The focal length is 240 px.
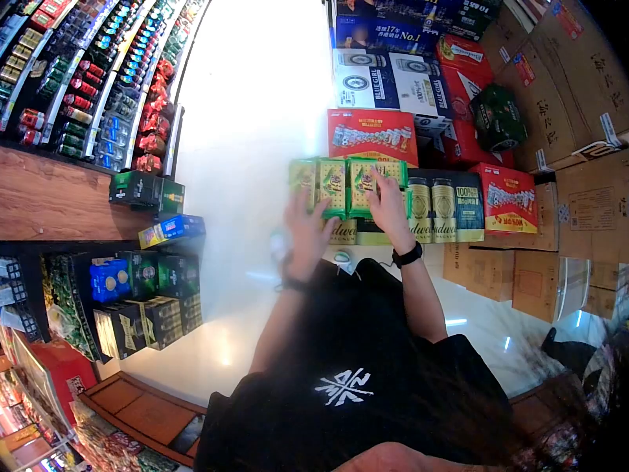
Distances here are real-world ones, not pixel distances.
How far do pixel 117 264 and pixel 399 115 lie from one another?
4.720 ft

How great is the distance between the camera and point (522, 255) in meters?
0.731

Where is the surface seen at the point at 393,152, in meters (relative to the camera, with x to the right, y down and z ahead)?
(0.239, -0.246, 0.664)

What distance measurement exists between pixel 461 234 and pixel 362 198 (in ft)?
1.094

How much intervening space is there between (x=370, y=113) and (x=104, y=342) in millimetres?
1519

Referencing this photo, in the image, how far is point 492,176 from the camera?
1.924 ft

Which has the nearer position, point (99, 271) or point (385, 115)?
point (385, 115)

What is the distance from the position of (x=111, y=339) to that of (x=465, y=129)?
1.719m

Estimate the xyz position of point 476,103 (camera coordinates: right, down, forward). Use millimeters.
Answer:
(581, -458, 609)

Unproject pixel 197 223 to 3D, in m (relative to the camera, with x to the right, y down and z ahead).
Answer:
(-0.757, -0.080, 1.436)

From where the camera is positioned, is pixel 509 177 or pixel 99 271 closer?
pixel 509 177

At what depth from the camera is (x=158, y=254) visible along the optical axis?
124.5 centimetres

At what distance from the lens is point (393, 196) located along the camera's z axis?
0.460 m

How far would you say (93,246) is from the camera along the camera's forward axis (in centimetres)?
92.8

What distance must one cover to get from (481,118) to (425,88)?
22.3 cm

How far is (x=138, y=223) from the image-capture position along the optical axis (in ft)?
4.018

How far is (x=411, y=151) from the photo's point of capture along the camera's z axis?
661 millimetres

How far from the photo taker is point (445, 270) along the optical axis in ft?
4.403

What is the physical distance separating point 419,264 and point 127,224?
1.551 metres

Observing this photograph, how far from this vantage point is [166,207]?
4.539 ft
